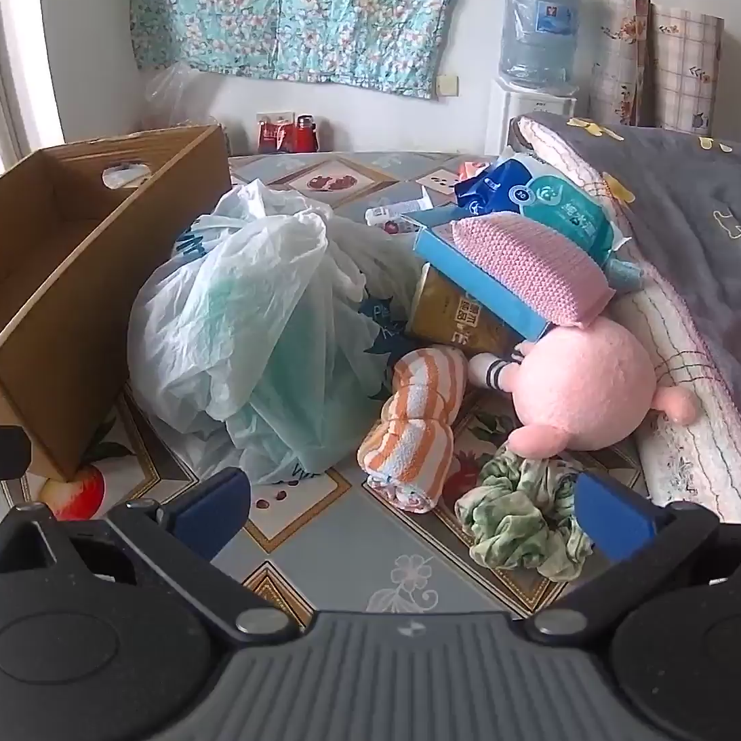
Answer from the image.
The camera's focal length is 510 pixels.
Prompt: How broad is the orange-striped towel near (405, 453) (mm)?
Response: Approximately 43 millimetres

Prompt: Given the orange-striped towel near (405, 453) and the brown cardboard box near (25, 254), return the one farther from the camera.
Response: The brown cardboard box

Prompt: How far do you reckon the green scrunchie near (518, 521) is from the orange-striped towel near (405, 453) (mm)?
Response: Approximately 70 millimetres

